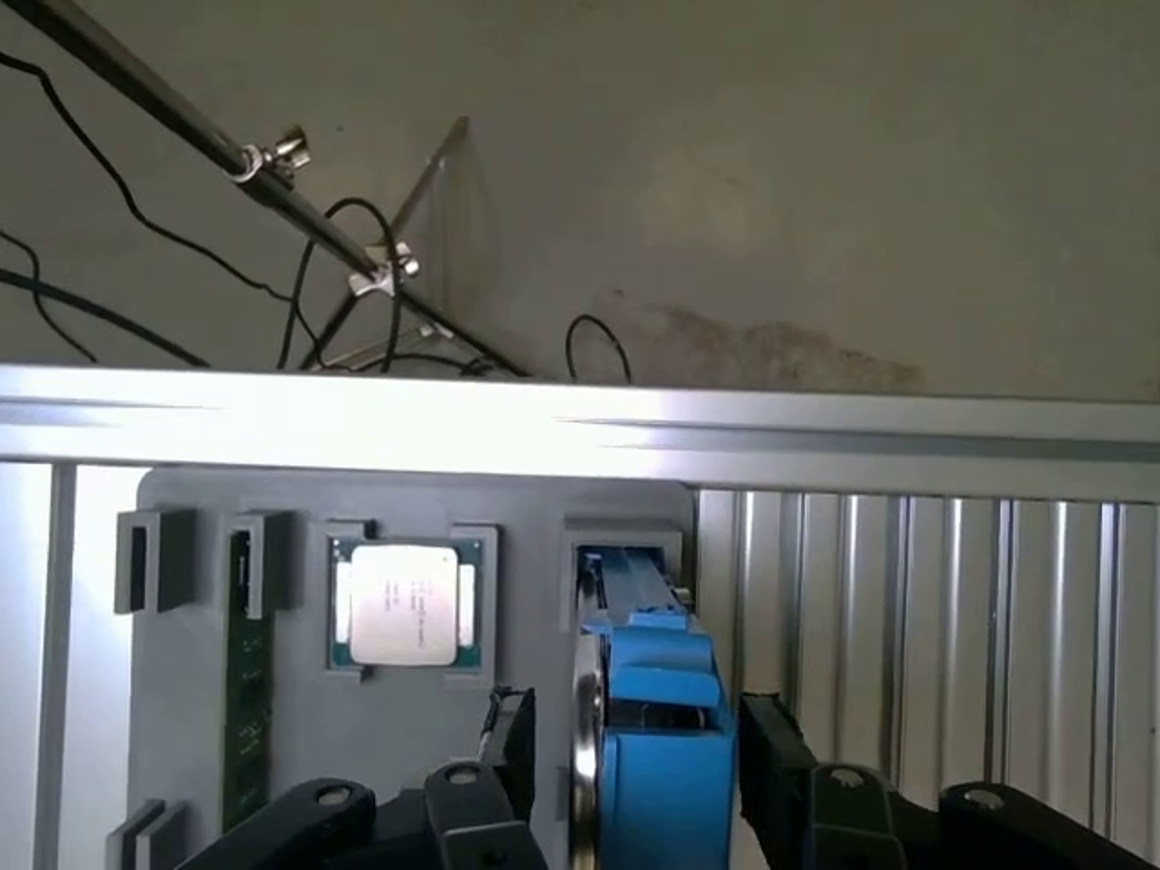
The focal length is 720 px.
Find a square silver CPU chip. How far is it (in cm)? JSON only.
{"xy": [405, 584], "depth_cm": 24.8}
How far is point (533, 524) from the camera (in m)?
0.263
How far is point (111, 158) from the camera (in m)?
1.136
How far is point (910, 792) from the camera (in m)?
0.268
